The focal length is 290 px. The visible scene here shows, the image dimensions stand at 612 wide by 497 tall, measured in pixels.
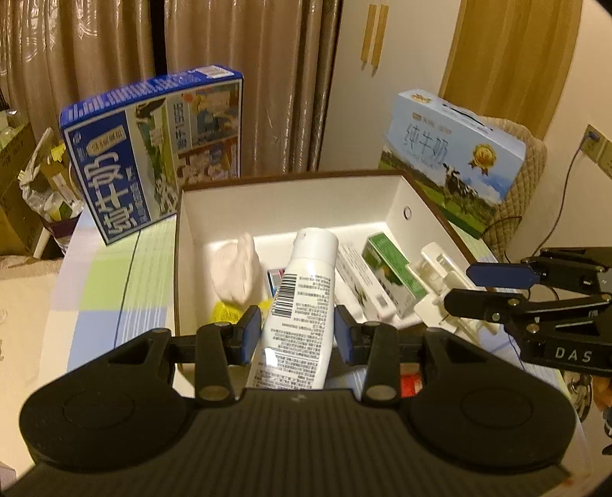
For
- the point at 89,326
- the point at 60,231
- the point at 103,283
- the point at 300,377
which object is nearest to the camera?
the point at 300,377

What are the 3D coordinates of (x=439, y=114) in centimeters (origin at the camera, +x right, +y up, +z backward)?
(25.9, 23.5, -43.8)

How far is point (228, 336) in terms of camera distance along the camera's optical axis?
10.5 cm

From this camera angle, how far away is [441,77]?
503 mm

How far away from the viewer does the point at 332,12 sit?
0.947m

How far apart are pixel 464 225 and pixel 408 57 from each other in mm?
472

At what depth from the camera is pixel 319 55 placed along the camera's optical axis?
1.111 meters

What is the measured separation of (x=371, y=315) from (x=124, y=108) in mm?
423

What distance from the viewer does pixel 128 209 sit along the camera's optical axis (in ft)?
1.289

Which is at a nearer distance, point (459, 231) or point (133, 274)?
point (133, 274)

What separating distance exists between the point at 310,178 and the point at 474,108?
0.502 meters

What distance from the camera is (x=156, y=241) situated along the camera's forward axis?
425 millimetres

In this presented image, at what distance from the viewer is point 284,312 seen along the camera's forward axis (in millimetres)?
143

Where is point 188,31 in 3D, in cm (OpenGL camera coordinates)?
(-48.1, 92.7, -92.8)

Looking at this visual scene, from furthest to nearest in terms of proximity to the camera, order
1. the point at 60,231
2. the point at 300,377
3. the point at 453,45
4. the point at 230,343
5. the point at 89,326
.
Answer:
the point at 60,231
the point at 453,45
the point at 89,326
the point at 300,377
the point at 230,343

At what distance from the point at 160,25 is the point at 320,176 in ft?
3.927

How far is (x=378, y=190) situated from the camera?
443 millimetres

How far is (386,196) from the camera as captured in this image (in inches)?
18.04

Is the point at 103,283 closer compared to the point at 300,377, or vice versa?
the point at 300,377

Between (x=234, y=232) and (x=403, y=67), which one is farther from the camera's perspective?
(x=403, y=67)

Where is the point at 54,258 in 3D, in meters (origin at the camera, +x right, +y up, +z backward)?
(-0.944, -0.063, -0.801)

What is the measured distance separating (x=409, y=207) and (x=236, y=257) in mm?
280

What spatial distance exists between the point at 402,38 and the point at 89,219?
2.880 feet
